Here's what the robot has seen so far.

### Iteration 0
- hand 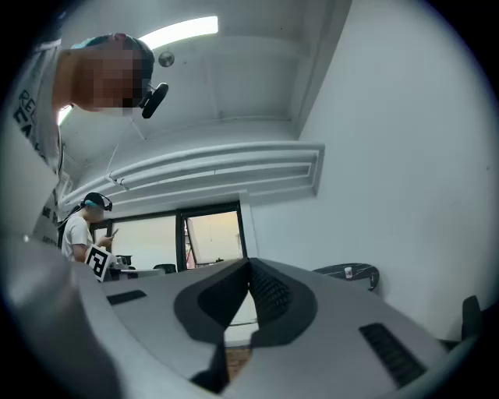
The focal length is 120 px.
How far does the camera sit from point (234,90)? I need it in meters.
approximately 1.49 m


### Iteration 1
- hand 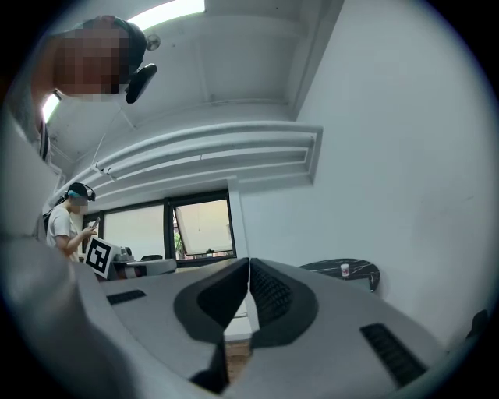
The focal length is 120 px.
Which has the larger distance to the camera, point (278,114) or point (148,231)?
point (278,114)

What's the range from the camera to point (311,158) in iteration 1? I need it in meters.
approximately 1.31 m

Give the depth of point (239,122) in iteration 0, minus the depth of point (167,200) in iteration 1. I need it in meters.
0.47 m

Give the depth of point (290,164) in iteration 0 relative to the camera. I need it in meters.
approximately 1.51 m

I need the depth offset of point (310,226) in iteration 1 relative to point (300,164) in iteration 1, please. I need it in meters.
approximately -0.25 m

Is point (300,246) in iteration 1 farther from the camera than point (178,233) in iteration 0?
no

